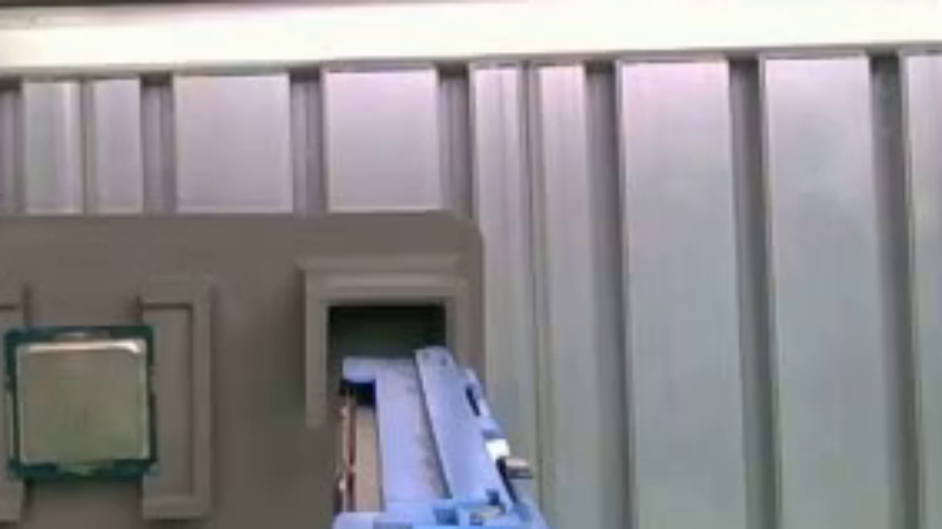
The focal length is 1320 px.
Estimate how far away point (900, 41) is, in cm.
36.0
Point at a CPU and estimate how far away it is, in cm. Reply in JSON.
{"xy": [78, 404], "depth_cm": 32.4}
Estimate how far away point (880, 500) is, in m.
0.354
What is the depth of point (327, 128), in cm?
35.1
